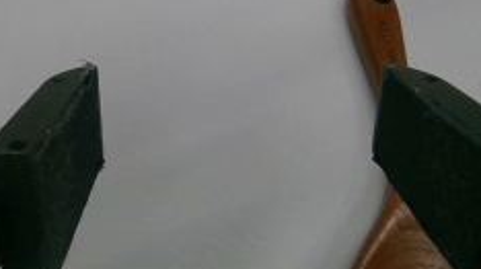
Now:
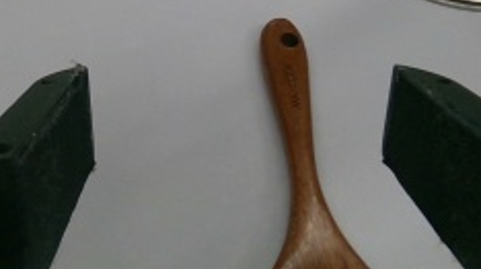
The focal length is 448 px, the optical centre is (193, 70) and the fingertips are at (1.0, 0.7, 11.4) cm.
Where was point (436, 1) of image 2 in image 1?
out of view
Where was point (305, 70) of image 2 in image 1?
[398, 27]
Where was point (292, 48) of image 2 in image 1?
[385, 5]
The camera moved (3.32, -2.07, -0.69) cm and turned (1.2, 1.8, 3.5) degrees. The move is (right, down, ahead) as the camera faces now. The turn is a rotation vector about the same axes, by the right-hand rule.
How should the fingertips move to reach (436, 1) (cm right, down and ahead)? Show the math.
Match in image 1: out of view, so can't triangulate
Depth by eye ≈ 26.3 cm
Right of the camera = (x - centre x) × depth / focal length = (436 - 193) × 26.3 / 448 = 14.3 cm
Down from the camera = (y - centre y) × depth / focal length = (1 - 70) × 26.3 / 448 = -4.1 cm
From the fingertips = (right, down, depth) - fingertips = (14.3, -4.1, 26.3) - (1.0, 0.7, 11.4) = (13.3, -4.8, 14.9) cm
If I closed now, would that point be between the fingertips? no
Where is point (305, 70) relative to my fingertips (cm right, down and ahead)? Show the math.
Match in image 1: (398, 27)
Lens distortion: small
Without the rotation = (398, 27) rotated by (-1.2, -1.8, -3.5) degrees = (378, 25)
Parallax in x = 378 - 305 = 73 px
Pixels from centre = 378 - 193 = 185 px
Depth = (focal length × move right - pixels from centre × move ahead) / parallax = (448 × 3.32 - 185 × (-0.69)) / 73 = (1487.36 - (-127.65)) / 73 = 1615.01 / 73 = 22.1 cm
Right of the camera = (x - centre x) × depth / focal length = (305 - 193) × 22.1 / 448 = 5.5 cm
Down from the camera = (y - centre y) × depth / focal length = (70 - 70) × 22.1 / 448 = 0.0 cm
From the fingertips = (right, down, depth) - fingertips = (5.5, 0.0, 22.1) - (1.0, 0.7, 11.4) = (4.5, -0.7, 10.7) cm
If I closed now, would that point be between the fingertips? no
